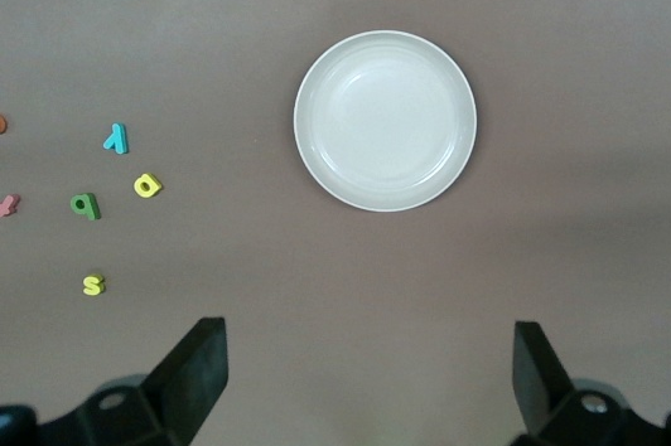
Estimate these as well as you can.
Check whether the end effector's approach axis comes within 1 in of the pale round plate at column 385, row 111. Return a boolean.
false
How far to go forward till I'm level with the pale round plate?
In the gripper's forward direction, the gap from the tips to the pale round plate measures 15.6 in.
